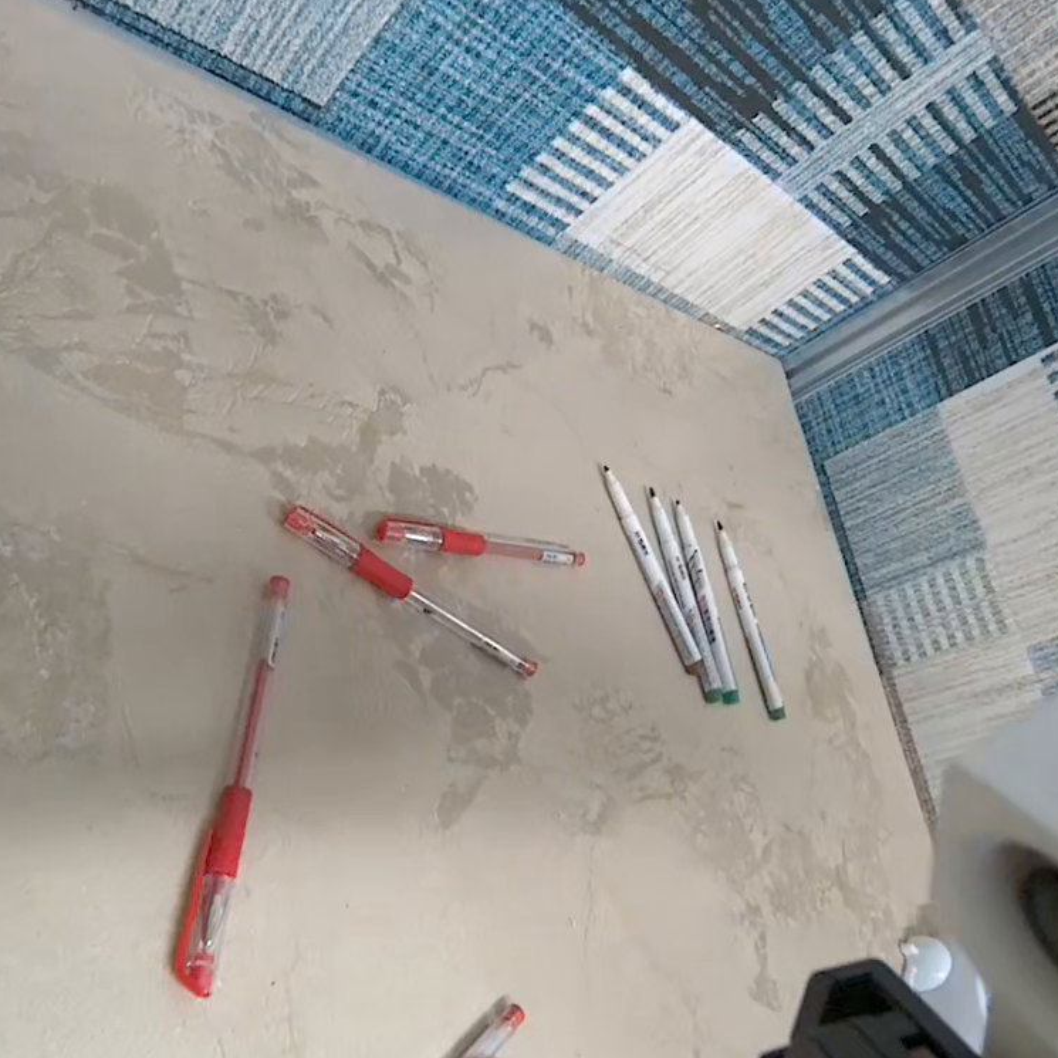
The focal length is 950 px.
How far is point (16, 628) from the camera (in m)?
0.306
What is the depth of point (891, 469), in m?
0.845
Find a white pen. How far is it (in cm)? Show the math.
Pixel: (734, 575)
Opposite edges: (717, 523), (779, 719)
Apparent size = sqrt((779 - 717)**2 + (719 - 523)**2) = 206 px
Actual size ~ 13.6 cm
Depth = focal length * actual size / apparent size = 950 * 13.6 / 206 = 62.7 cm
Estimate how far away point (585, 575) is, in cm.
54.0
